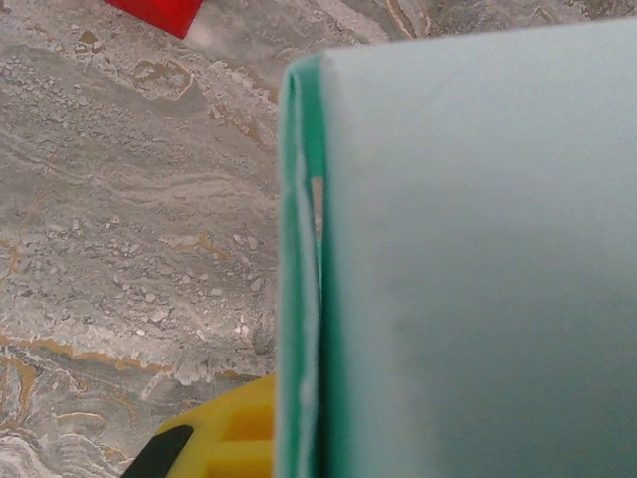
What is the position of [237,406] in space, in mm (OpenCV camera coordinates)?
(-15, 30, 70)

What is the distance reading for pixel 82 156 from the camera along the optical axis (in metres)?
0.15

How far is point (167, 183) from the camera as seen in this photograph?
15.3 centimetres

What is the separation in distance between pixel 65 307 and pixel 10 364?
2.6 centimetres

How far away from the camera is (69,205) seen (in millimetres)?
145

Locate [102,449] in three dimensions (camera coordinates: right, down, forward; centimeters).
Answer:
(-8.1, 7.7, 14.2)

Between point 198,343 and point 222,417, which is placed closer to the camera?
point 222,417

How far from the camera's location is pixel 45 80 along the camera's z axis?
14.5 cm

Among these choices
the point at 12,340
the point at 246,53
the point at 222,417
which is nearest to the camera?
the point at 222,417

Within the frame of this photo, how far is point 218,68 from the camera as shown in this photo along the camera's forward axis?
161mm

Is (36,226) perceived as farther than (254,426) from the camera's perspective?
Yes

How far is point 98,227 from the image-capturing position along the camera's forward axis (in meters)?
0.15

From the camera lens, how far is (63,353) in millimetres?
141

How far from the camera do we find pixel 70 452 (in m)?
0.14

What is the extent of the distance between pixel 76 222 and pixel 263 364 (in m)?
0.09

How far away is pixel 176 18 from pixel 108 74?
1.35 inches

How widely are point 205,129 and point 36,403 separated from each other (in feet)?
0.39
